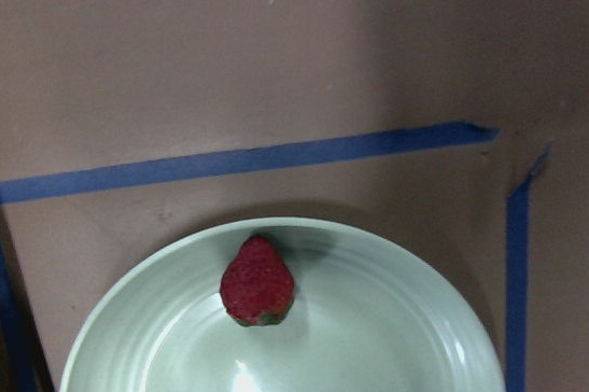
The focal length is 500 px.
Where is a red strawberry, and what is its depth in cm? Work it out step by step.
Location: (256, 285)
Endpoints: (237, 320), (279, 257)
Size in pixels = √((279 - 237)² + (320 - 257)²) = 76 px
Real size ≈ 3.1 cm
Depth = focal length · real size / size in pixels = 500 · 3.1 / 76 = 20.4 cm
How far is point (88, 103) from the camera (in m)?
0.21
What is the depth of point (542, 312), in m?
0.24
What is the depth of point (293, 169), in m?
0.22
